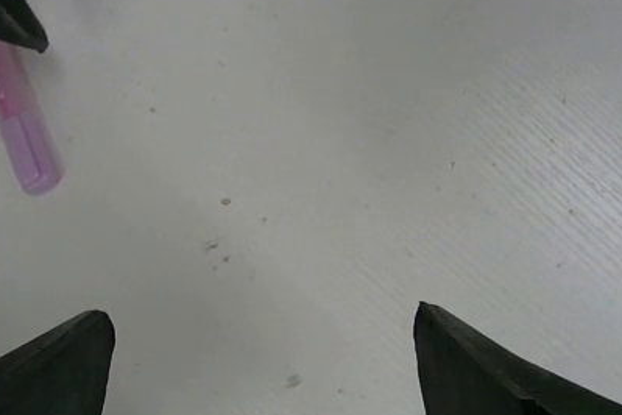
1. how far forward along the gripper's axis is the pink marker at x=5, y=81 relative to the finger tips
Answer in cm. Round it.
23cm forward.
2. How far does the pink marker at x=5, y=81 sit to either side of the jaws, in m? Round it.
0.16m to the left, more or less.
